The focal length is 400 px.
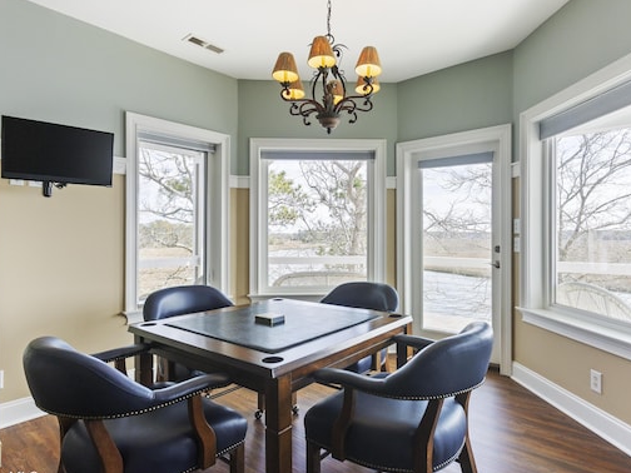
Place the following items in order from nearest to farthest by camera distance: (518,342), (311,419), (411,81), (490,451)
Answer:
1. (311,419)
2. (490,451)
3. (518,342)
4. (411,81)

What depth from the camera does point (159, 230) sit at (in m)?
3.50

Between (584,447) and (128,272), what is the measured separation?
10.5 feet

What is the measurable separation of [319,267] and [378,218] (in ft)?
2.49

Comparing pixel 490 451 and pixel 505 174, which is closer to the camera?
pixel 490 451

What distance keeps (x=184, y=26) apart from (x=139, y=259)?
6.01 ft

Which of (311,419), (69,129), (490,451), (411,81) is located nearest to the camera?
(311,419)

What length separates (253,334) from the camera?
5.93ft

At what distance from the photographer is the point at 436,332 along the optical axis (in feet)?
12.6

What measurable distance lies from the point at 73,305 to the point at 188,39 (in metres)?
2.17

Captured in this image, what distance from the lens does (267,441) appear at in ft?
4.61

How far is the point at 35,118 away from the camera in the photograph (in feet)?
8.83

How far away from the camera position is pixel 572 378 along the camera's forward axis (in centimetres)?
259

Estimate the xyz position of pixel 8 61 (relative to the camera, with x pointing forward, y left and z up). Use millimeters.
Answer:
(2576, 1932, 1100)

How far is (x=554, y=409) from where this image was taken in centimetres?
266

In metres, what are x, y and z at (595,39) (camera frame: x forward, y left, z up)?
(2.37, -1.70, 1.20)

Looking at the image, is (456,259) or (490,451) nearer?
(490,451)

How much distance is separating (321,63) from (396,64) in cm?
191

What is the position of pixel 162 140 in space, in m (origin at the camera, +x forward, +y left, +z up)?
(3.45, 1.30, 0.82)

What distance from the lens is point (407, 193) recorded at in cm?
387

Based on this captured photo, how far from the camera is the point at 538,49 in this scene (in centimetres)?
289

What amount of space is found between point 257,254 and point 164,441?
2567 millimetres

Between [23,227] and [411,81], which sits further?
[411,81]
